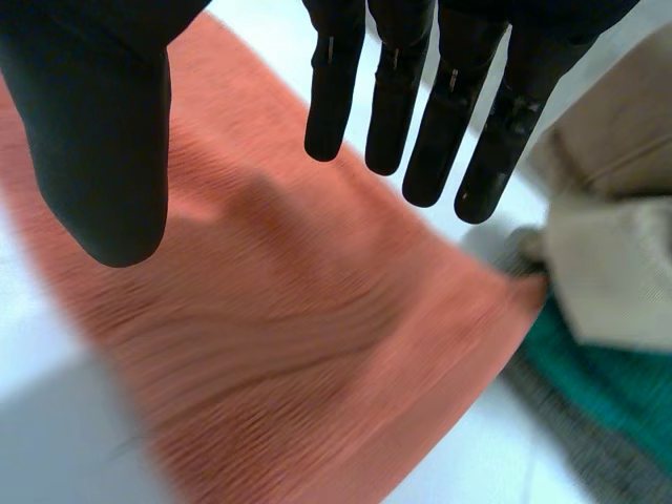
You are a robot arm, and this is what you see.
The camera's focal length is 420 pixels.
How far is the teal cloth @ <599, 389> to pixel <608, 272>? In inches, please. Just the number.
2.4
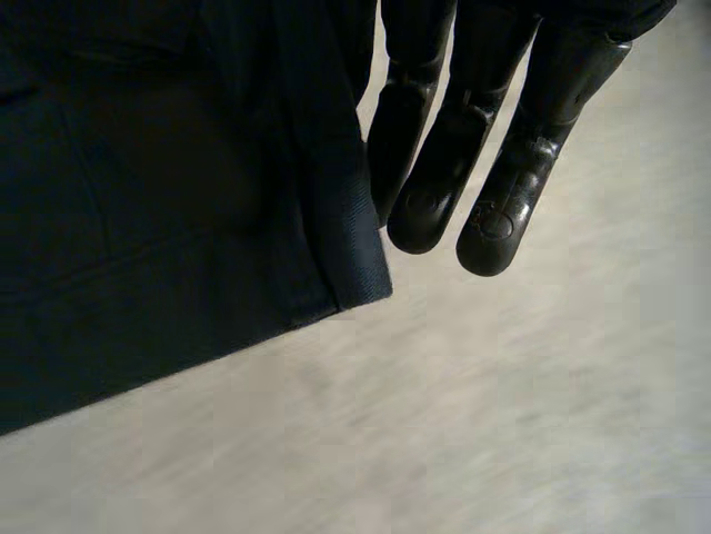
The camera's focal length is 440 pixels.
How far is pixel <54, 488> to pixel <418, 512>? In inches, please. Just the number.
16.3
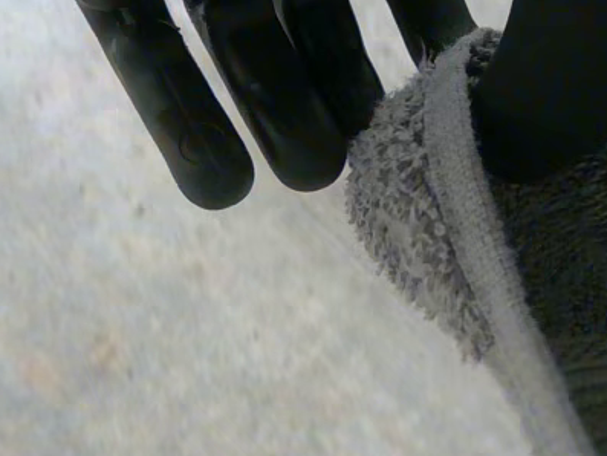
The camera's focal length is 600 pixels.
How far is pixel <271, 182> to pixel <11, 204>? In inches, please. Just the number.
10.0
